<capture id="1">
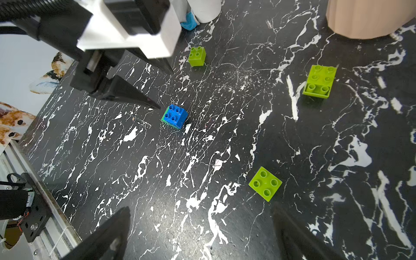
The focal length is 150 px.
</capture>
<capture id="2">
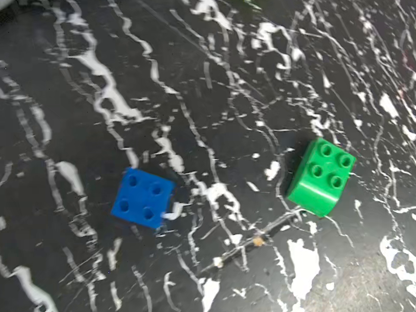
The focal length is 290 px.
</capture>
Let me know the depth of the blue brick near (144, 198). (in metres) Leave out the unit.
0.194
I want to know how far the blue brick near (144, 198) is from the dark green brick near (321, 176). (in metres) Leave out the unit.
0.123
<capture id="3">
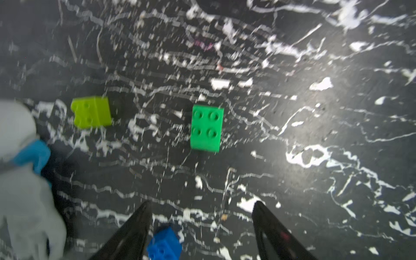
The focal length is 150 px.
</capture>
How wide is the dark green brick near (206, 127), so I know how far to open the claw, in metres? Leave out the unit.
0.031
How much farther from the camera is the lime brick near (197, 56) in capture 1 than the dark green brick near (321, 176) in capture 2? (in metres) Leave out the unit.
0.111
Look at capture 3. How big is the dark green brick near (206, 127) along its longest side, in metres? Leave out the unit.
0.045
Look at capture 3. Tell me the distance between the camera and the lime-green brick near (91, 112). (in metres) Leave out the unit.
0.167
